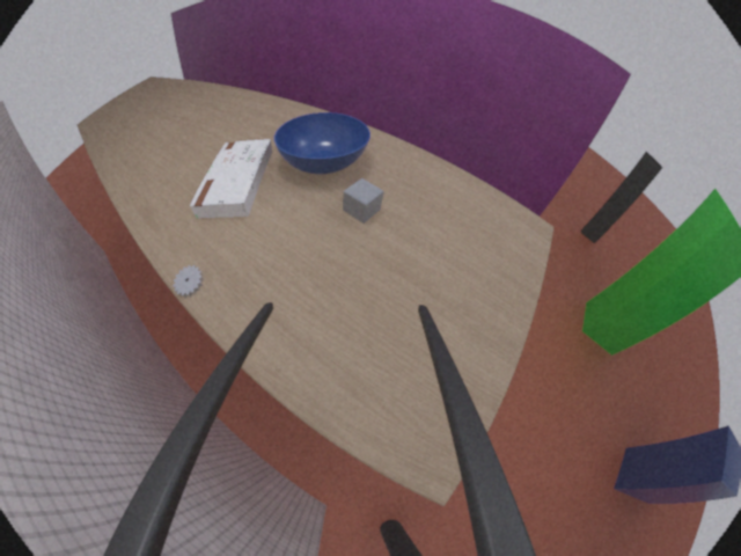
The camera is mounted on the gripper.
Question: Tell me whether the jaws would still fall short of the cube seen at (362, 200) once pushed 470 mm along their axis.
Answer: No.

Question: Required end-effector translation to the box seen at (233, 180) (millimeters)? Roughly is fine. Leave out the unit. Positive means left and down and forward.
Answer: +207, -43, +311

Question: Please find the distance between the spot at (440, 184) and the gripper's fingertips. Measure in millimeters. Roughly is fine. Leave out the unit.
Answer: 415

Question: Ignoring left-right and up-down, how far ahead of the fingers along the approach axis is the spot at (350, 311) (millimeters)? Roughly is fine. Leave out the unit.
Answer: 180

